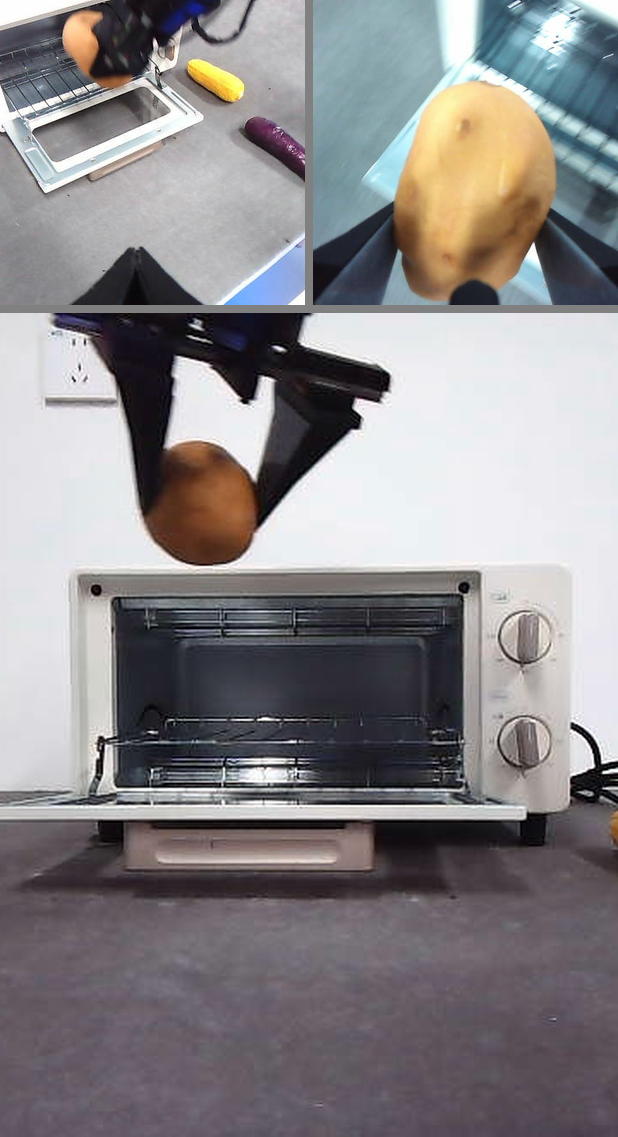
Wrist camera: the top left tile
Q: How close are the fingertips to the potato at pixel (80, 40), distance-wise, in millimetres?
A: approximately 362 mm
